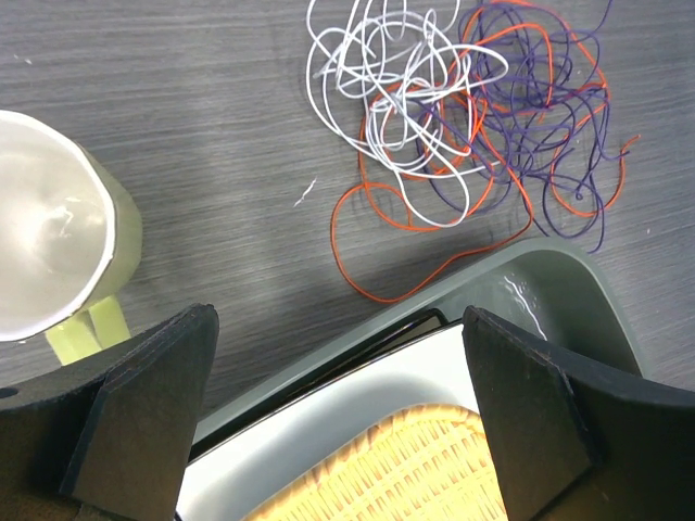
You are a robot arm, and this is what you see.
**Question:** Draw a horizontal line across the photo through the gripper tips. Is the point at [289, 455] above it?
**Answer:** no

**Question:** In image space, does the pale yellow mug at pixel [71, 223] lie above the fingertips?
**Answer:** yes

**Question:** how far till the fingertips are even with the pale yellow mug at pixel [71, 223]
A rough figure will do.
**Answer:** 94 millimeters

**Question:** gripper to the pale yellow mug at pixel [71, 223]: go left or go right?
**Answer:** left

